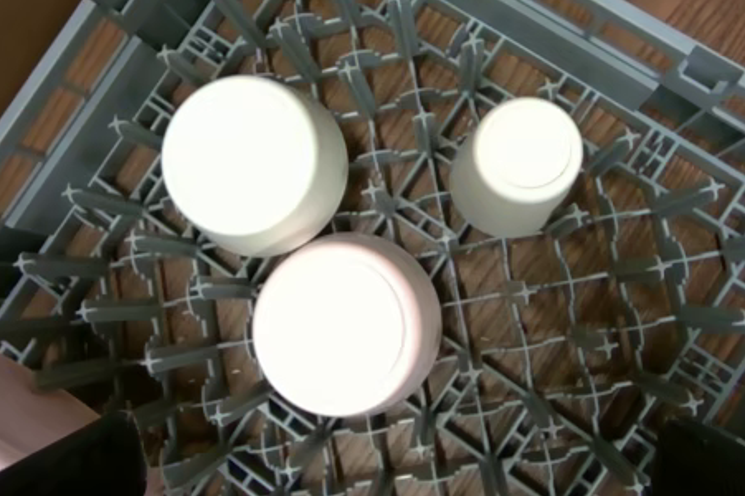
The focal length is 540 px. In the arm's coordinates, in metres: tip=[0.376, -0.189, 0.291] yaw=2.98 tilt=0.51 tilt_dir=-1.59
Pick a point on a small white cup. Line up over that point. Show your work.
Small white cup: pixel (256, 164)
Where the gripper would land: (427, 336)
Offset right in the image ≈ -0.101 m
Offset up in the image ≈ 0.101 m
Image right, in the arm's axes = (cos(yaw), sin(yaw)) = (cos(2.98), sin(2.98)) = (-0.987, 0.161)
Image up, in the arm's axes = (-sin(yaw), cos(yaw)) = (-0.161, -0.987)
Move = offset right × image right + offset up × image up = -0.101 × (-0.987, 0.161) + 0.101 × (-0.161, -0.987) = (0.083, -0.116) m
Goal = tip + move = (0.376, -0.189) + (0.083, -0.116) = (0.459, -0.305) m
Distance to move = √(0.083² + (-0.116)²) = 0.143 m
Lined up already (within 0.02 m)? 0.143 ≥ 0.02, so no
